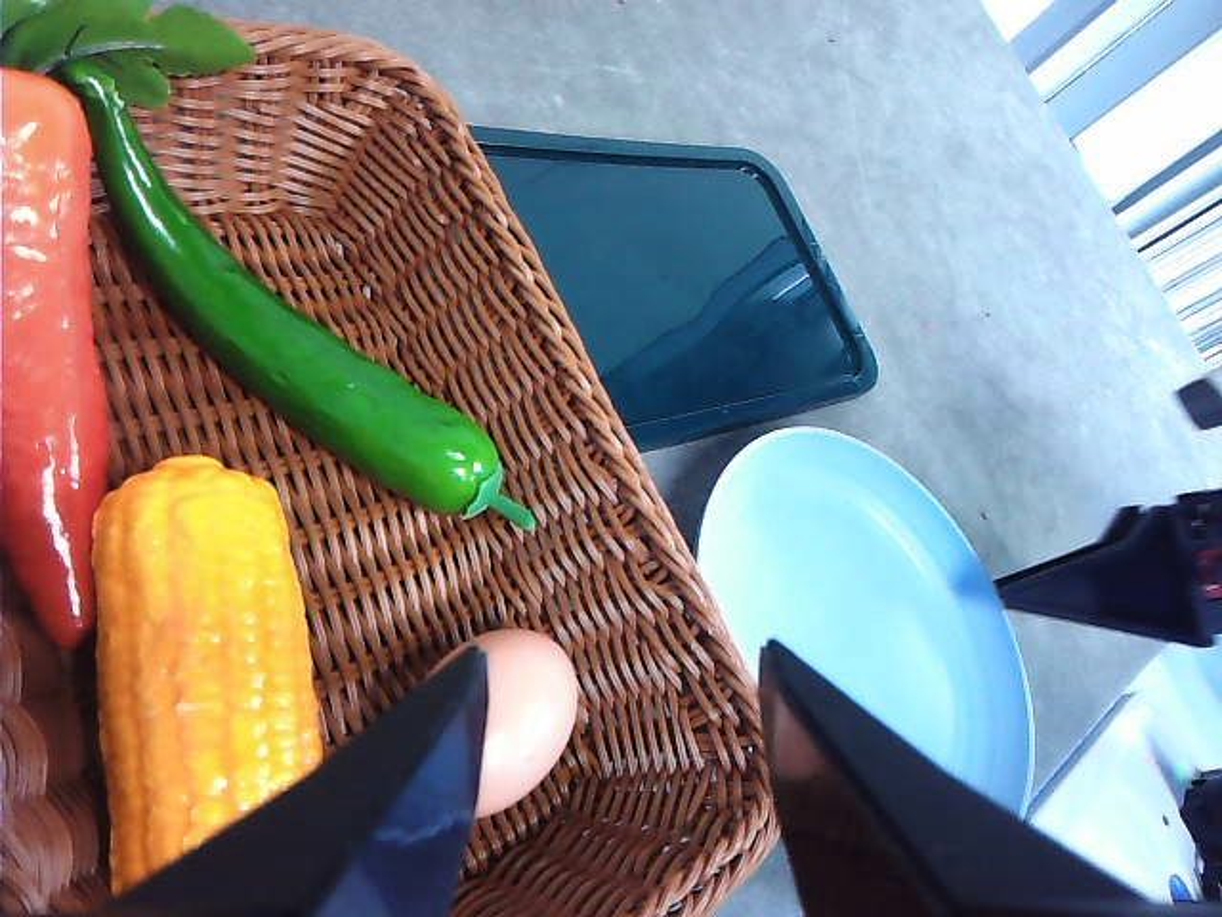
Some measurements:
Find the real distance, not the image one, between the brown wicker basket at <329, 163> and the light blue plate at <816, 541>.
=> A string stretched from the brown wicker basket at <329, 163> to the light blue plate at <816, 541> would measure 26.7 cm.
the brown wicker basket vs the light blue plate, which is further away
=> Of the brown wicker basket and the light blue plate, the one farther from the camera is the light blue plate.
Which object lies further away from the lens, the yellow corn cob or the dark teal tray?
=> Of the yellow corn cob and the dark teal tray, the more remote from the camera is the dark teal tray.
